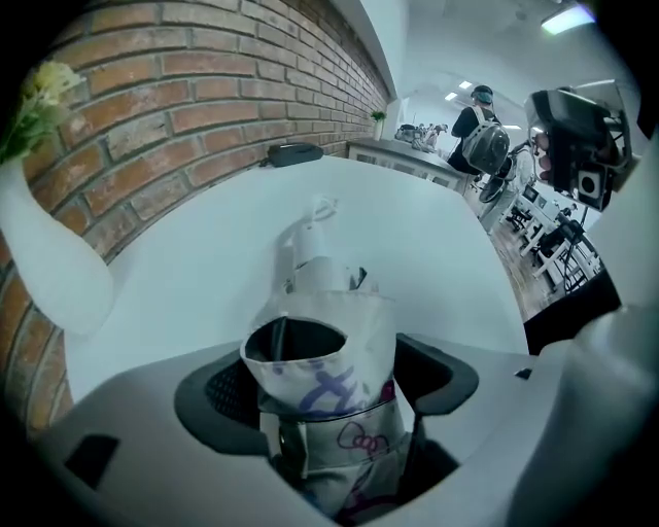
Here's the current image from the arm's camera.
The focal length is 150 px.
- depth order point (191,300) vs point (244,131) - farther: point (244,131)
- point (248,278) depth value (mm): 136
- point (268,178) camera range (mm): 305
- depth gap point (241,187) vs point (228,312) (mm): 160
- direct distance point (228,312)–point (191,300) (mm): 45
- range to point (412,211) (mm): 252
